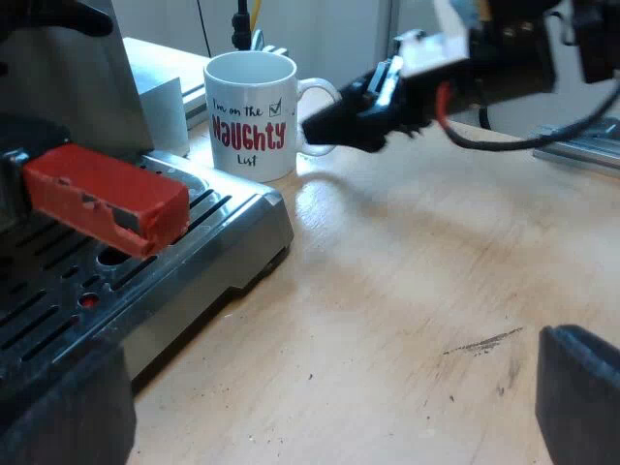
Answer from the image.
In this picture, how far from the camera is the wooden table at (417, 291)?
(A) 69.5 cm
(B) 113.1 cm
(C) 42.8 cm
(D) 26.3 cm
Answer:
C
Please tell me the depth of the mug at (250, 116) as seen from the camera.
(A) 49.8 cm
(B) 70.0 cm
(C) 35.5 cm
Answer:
A
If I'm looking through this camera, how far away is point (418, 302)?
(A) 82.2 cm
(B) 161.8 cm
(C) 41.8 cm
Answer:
C
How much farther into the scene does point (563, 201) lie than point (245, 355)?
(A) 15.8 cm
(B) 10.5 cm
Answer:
A
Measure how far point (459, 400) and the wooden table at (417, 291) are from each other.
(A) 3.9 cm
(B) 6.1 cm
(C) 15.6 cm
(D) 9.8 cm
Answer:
D
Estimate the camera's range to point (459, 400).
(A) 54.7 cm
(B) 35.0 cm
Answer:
B
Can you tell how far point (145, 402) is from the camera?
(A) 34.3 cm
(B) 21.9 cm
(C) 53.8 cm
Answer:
A
